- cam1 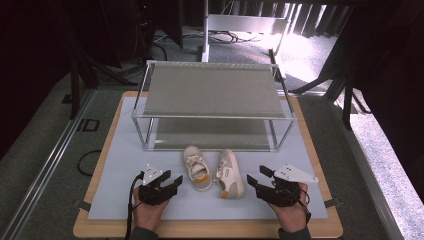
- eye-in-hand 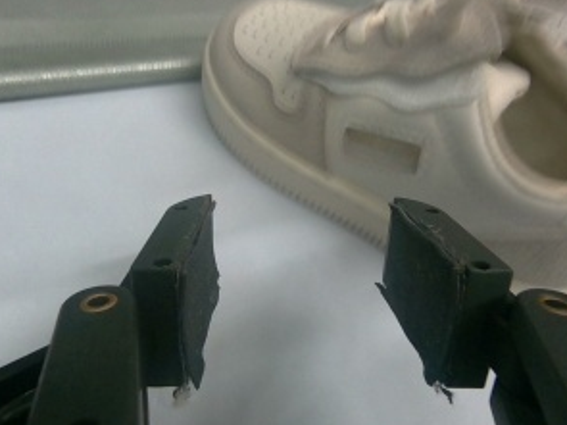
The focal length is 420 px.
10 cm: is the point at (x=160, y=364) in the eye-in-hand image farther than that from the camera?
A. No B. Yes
A. No
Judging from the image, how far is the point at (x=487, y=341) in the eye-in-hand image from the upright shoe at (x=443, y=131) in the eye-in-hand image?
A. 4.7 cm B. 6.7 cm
A. 4.7 cm
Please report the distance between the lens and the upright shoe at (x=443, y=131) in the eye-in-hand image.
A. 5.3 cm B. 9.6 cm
B. 9.6 cm
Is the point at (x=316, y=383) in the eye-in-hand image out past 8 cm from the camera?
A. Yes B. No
A. Yes
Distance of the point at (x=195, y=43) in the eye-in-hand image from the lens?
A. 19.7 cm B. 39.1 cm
A. 19.7 cm
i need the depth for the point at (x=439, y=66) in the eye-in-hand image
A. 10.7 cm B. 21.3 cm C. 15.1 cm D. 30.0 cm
A. 10.7 cm
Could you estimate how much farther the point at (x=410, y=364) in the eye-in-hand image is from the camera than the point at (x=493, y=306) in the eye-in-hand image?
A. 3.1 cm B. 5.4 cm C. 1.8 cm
B. 5.4 cm
